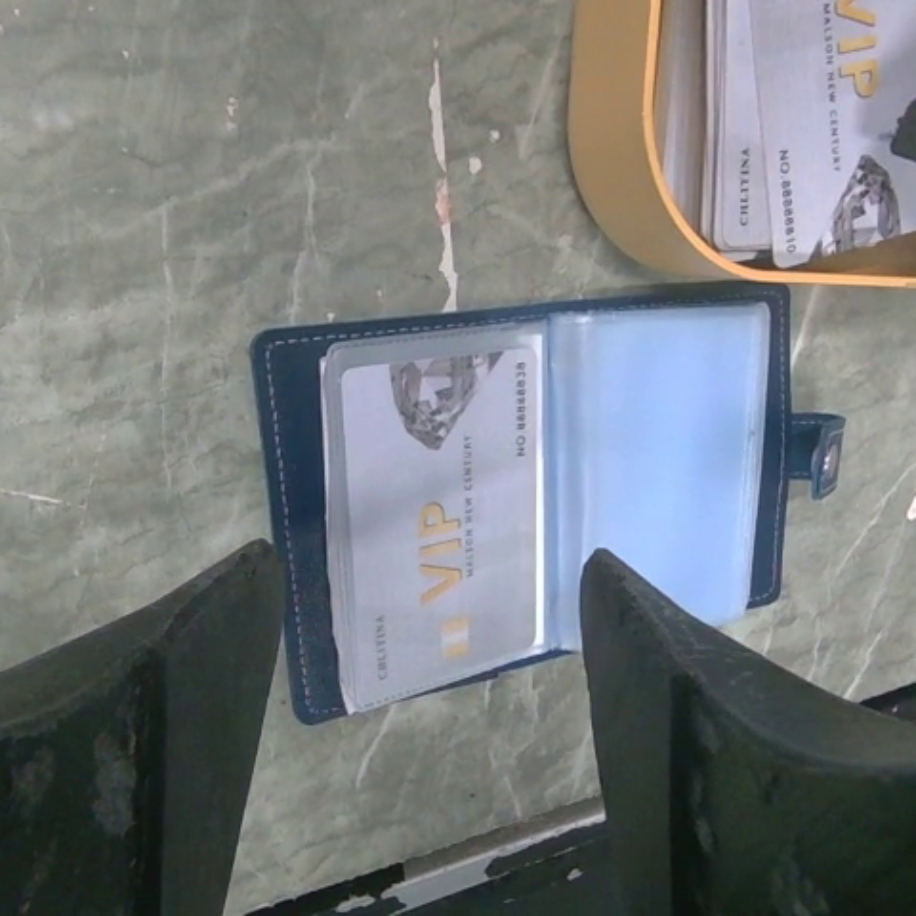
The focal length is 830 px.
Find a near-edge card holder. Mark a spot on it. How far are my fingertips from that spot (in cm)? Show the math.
Where the fingertips would meet: pixel (429, 560), depth ≈ 14.9 cm
Near-edge card holder: pixel (659, 439), depth ≈ 22.9 cm
Forward = object depth - fingertip depth = 22.9 - 14.9 = 8.0 cm
Right of the fingertips ≈ 6.0 cm
Down from the fingertips ≈ -2.4 cm
Total distance = √(forward² + right² + down²) = √(8.0² + 6.0² + (-2.4)²) = 10.3 cm
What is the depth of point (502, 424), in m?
0.212
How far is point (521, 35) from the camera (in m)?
0.202
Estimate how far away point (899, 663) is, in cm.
30.9
